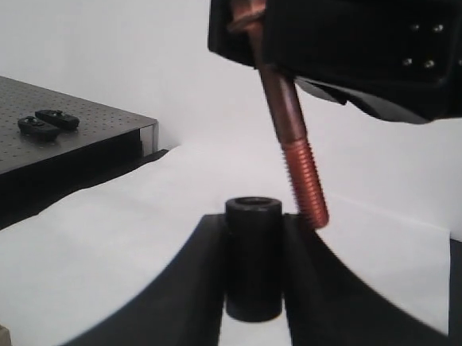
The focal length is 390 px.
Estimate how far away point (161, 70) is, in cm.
85.9
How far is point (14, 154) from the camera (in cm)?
66.3
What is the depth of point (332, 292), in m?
0.07
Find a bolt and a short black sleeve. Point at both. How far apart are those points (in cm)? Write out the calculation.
Bolt: pixel (289, 134), depth ≈ 12.5 cm
Short black sleeve: pixel (254, 261), depth ≈ 10.8 cm
Offset across the image ≈ 3.7 cm
Depth offset = 12.5 − 10.8 = 1.7 cm
Total distance = √(offset across the image² + depth offset²) = √(3.7² + 1.7²) = 4.1 cm
